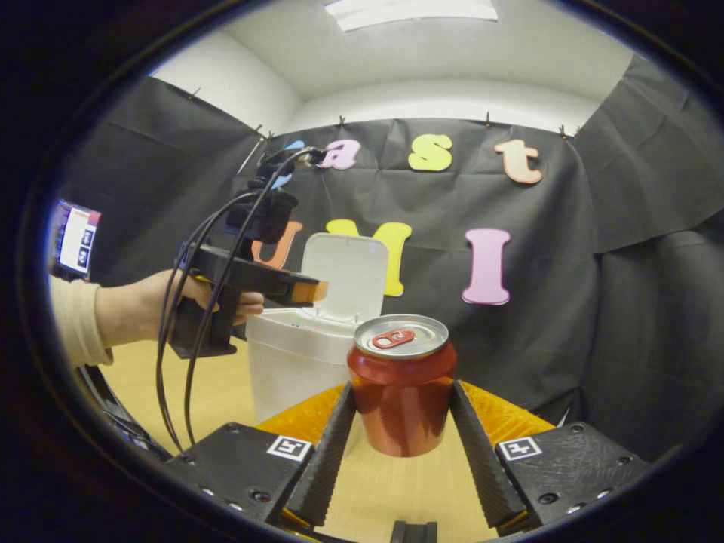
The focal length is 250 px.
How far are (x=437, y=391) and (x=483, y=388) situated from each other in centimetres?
81.1

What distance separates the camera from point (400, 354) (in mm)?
105

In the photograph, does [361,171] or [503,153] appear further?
[361,171]

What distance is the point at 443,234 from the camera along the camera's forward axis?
0.838 metres

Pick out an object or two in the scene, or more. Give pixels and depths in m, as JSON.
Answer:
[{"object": "can", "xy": [402, 385], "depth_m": 0.101}, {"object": "bin", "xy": [296, 363], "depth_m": 0.328}]

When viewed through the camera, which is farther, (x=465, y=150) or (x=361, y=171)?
(x=361, y=171)

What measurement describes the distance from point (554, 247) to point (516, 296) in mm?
258

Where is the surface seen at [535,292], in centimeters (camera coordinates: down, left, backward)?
(8.2, -59.0, -66.6)

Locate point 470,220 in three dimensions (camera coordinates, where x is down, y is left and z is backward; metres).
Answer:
(-0.218, -0.394, -0.804)

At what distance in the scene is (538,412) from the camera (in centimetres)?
56.7

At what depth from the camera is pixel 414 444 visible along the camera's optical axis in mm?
109

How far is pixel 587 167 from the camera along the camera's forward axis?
56.9 cm

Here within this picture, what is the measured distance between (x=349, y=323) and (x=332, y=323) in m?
0.037

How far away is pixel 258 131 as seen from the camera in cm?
124.8

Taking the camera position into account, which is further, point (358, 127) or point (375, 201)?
point (358, 127)

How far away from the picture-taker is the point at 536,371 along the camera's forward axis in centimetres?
61.3

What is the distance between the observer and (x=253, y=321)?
0.354 metres

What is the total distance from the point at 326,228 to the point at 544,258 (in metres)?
0.870
